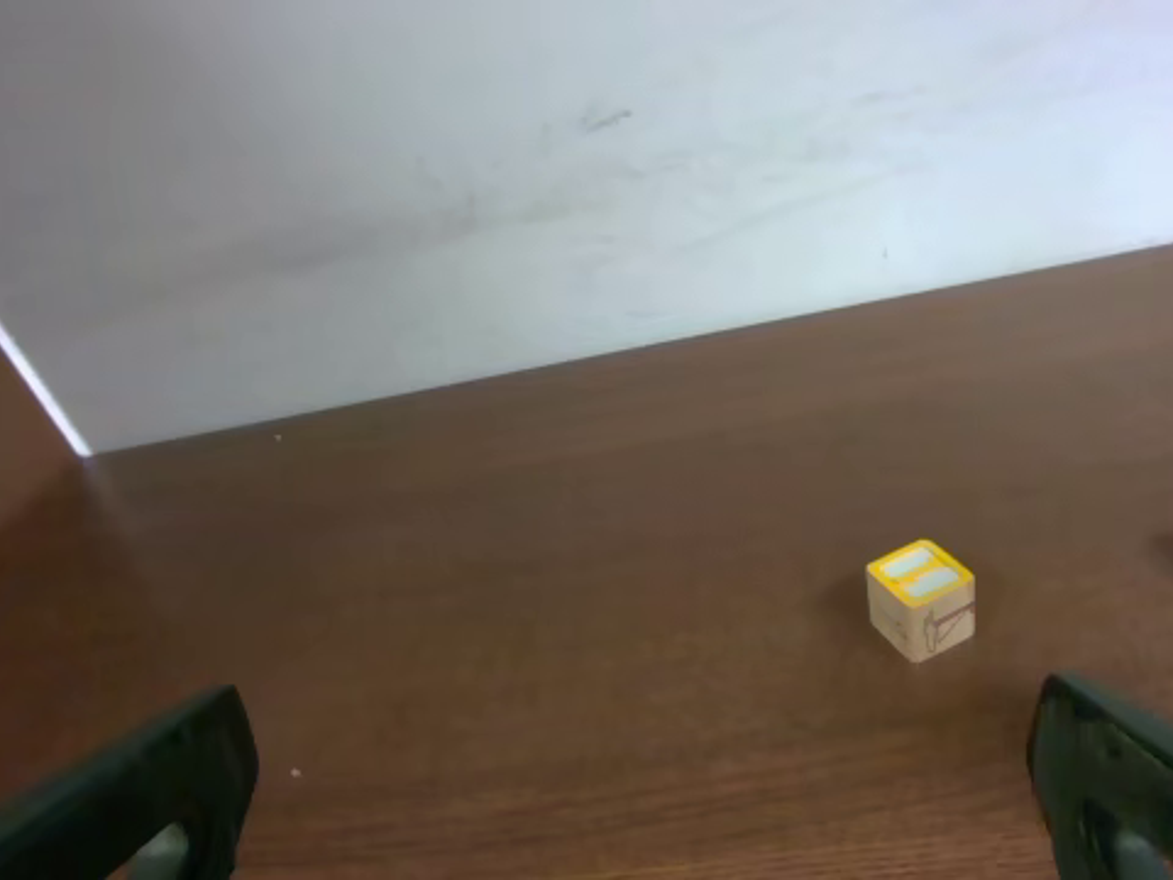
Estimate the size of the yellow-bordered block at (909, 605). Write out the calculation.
Actual size ≈ 4.4 cm
Opposite edges: (873, 624), (971, 574)
Size in the image = √((971 − 873)² + (624 − 574)²) = 110 px
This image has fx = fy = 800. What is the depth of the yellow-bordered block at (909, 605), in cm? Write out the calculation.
Distance = focal length × actual size / size in the image = 800 × 4.4 / 110 = 32.0 cm
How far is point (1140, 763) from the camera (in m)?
0.075
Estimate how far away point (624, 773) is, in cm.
29.2
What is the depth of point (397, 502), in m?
0.501
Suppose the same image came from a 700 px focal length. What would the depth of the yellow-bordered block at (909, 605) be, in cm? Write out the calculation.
Distance = focal length × actual size / size in the image = 700 × 4.4 / 110 = 28.0 cm
